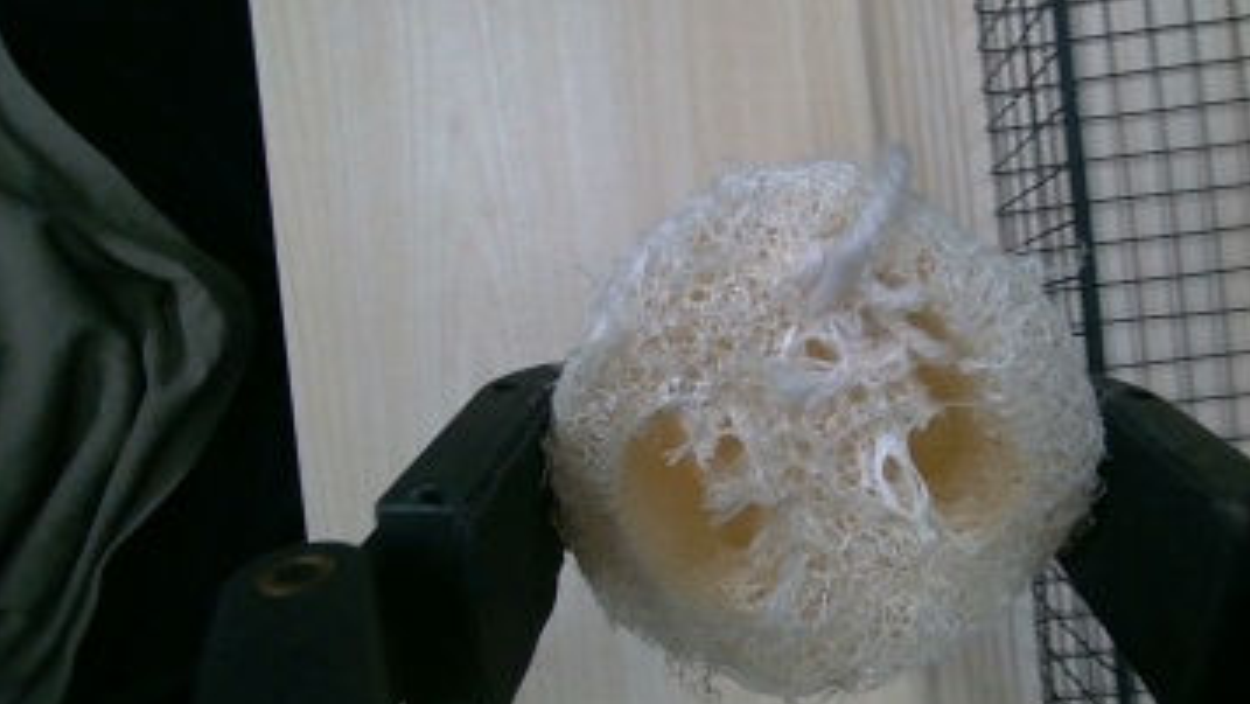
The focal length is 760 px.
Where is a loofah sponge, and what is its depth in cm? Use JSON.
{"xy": [824, 436], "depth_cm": 6.9}
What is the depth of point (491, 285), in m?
0.257
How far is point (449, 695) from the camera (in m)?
0.069
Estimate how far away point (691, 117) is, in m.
0.251
